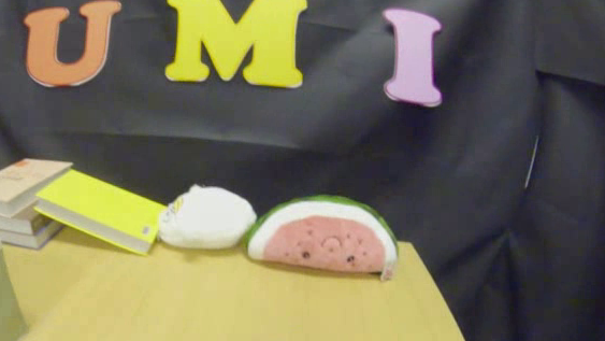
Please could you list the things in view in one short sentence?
There are some books, a rounded white soft object and a watermelon-slice plush on a table, with colorful letters on a black cloth behind.
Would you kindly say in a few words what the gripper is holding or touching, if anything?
Nothing that can be seen
distance from camera to the yellow book at (101, 211)? Round it.
60 cm
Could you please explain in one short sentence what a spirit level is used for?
A spirit level is used to check whether a surface is perfectly horizontal or vertical.
Give the depth of the counter at (200, 320) relative to the camera. Round it.
43 cm
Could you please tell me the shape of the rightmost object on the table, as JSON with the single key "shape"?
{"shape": "half circle"}
